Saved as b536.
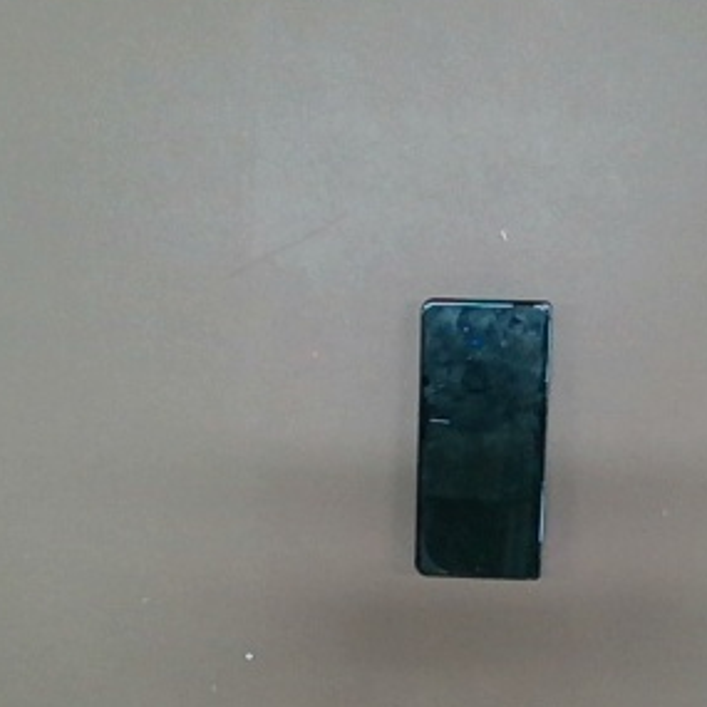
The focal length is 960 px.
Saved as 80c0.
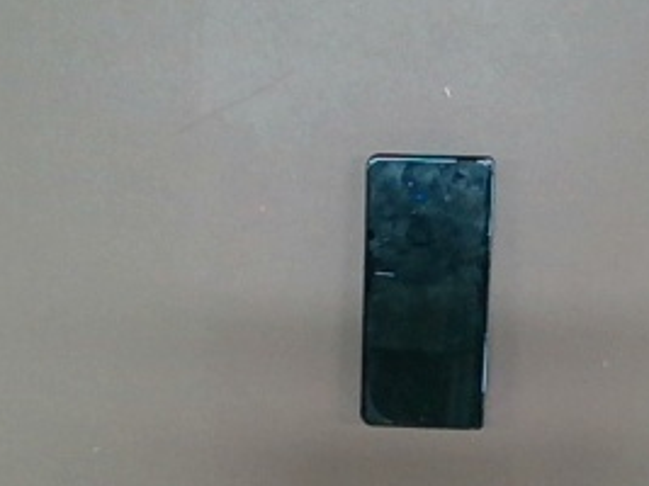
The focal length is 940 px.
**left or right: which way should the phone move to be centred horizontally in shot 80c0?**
left

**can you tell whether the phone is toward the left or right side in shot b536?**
right

